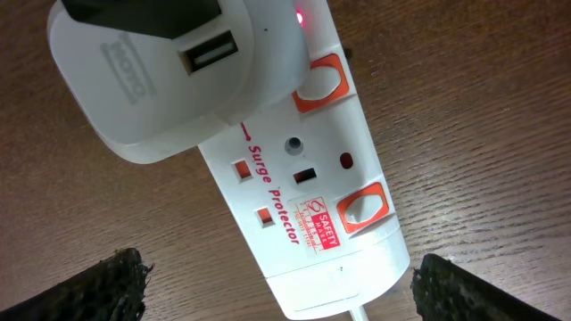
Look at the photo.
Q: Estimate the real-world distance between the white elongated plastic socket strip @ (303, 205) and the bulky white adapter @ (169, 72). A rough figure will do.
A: Straight line: 7 centimetres.
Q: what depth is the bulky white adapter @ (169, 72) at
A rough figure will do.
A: The camera is 7 centimetres from the bulky white adapter @ (169, 72).
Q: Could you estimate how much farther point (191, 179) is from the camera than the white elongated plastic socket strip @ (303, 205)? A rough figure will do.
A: Around 3 centimetres deeper.
